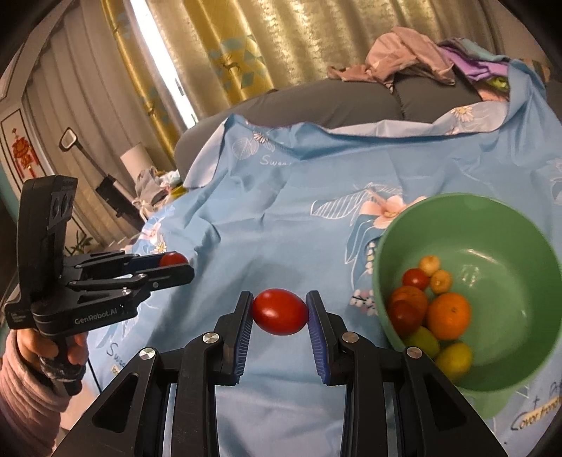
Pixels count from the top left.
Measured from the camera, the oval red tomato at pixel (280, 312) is 0.10 metres away.
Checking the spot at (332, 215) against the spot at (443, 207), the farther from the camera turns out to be the spot at (332, 215).
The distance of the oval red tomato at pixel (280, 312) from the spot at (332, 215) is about 0.24 metres.
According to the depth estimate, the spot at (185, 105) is 0.92 metres from the camera.
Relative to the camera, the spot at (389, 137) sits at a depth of 0.45 metres.
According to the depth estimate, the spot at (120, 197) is 1.13 metres from the camera.
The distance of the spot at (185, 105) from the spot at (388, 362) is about 1.28 metres.
